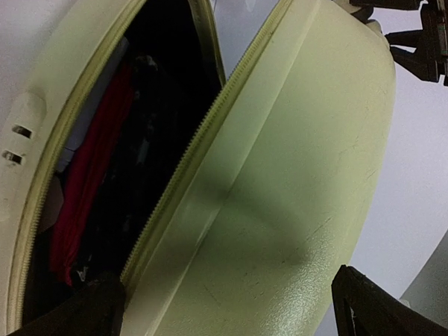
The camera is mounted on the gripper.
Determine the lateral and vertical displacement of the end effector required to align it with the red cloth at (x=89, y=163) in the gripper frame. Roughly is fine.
Go 139 mm left and 20 mm down.
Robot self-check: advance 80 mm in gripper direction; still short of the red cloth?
Yes.
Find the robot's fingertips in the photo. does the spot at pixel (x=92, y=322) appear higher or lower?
The spot at pixel (x=92, y=322) is lower in the photo.
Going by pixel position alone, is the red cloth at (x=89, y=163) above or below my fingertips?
The red cloth at (x=89, y=163) appears above the fingertips in the picture.
